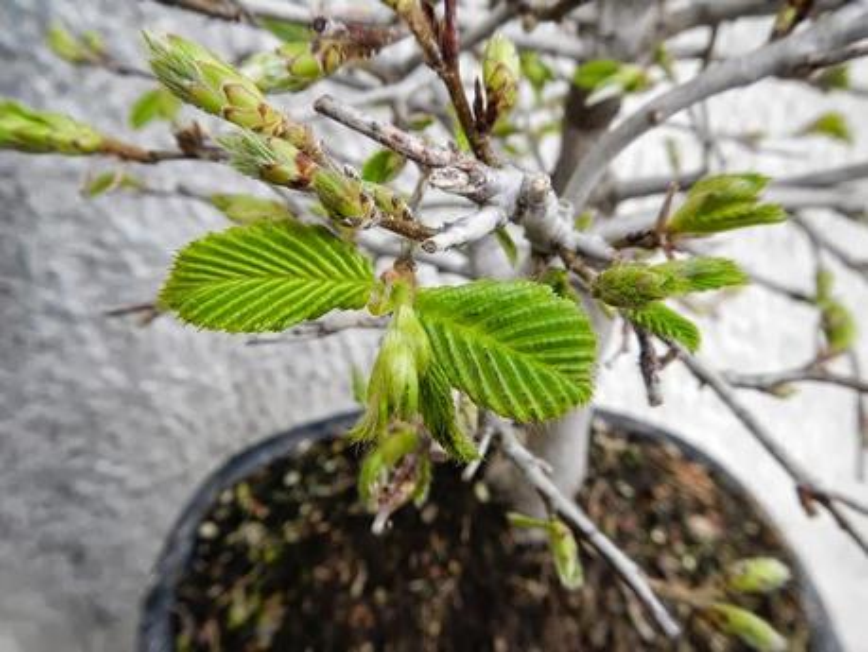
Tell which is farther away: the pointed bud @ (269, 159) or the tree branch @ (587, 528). The tree branch is further away.
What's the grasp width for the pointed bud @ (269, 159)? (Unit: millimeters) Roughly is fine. I'd say 7 millimetres.
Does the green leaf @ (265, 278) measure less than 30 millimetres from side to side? Yes.
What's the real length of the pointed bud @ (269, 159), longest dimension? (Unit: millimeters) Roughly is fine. Probably 15 millimetres.
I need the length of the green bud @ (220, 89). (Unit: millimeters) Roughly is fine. It measures roughly 32 millimetres.
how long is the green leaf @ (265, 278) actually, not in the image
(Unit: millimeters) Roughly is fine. 36 millimetres.
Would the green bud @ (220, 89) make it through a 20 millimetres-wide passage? Yes.
